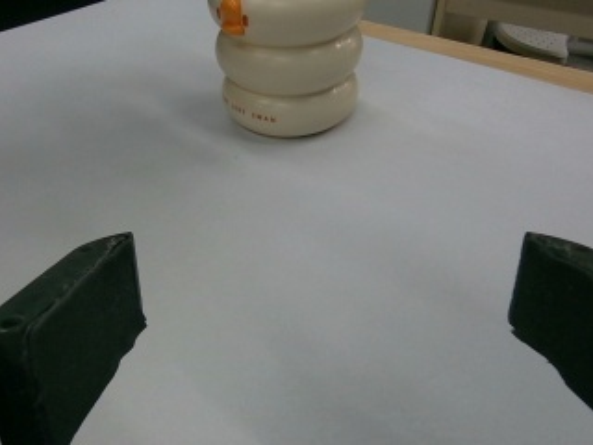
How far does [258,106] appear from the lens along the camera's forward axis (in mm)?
275

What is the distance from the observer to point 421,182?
0.846 feet

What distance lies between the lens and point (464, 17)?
1.52 metres

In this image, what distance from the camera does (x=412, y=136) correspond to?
0.969 feet

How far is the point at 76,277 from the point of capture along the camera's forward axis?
72 millimetres

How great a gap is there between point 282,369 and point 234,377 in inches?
0.81

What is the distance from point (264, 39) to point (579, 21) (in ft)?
4.27

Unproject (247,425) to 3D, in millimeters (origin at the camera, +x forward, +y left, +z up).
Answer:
(155, 19, -79)

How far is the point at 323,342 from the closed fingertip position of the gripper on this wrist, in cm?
8.2

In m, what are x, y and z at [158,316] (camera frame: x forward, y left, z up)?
(0.190, 0.066, -0.045)

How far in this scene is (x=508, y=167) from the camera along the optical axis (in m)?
0.27

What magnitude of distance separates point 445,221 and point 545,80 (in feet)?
0.81

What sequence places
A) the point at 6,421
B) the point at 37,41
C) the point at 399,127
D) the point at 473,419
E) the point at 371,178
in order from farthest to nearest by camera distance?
the point at 37,41
the point at 399,127
the point at 371,178
the point at 473,419
the point at 6,421

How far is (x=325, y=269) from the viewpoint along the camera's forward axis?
0.21 metres

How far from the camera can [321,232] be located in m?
0.23

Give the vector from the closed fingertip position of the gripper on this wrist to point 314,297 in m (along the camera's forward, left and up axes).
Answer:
(0.085, -0.002, -0.028)

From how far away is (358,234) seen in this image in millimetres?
227

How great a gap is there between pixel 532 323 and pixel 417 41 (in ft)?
1.44

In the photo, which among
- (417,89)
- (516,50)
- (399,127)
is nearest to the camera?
(399,127)

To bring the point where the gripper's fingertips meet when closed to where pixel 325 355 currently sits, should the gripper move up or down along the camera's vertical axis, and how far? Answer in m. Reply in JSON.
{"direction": "down", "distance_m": 0.049}

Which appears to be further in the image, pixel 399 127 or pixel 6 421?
pixel 399 127

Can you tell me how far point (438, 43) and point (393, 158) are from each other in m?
0.25

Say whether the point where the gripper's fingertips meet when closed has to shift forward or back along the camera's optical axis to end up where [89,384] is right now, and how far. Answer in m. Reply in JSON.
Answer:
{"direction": "back", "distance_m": 0.039}

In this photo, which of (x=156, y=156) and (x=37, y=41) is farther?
(x=37, y=41)

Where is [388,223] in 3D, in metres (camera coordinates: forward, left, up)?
(0.233, -0.053, -0.001)

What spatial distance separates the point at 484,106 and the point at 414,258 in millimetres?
180

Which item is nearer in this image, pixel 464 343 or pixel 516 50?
pixel 464 343
